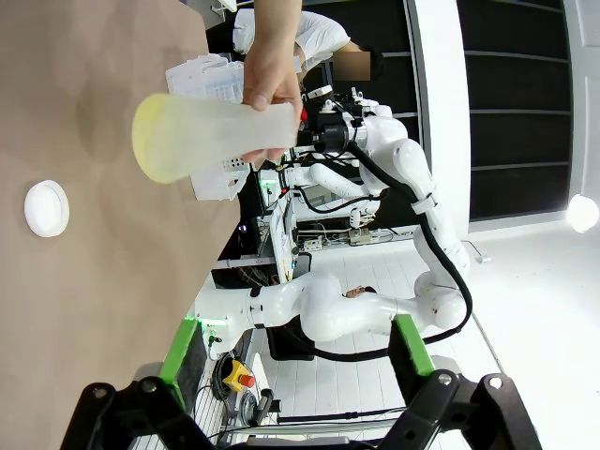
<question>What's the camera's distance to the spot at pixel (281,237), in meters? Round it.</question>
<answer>It's about 2.17 m away.</answer>
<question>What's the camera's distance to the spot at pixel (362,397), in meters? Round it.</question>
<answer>It's about 2.58 m away.</answer>
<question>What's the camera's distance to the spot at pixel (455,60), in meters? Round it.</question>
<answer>It's about 3.54 m away.</answer>
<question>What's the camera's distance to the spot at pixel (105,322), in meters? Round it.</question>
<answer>It's about 0.33 m away.</answer>
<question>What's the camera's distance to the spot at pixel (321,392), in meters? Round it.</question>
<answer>It's about 2.70 m away.</answer>
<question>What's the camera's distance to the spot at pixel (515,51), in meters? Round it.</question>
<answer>It's about 3.48 m away.</answer>
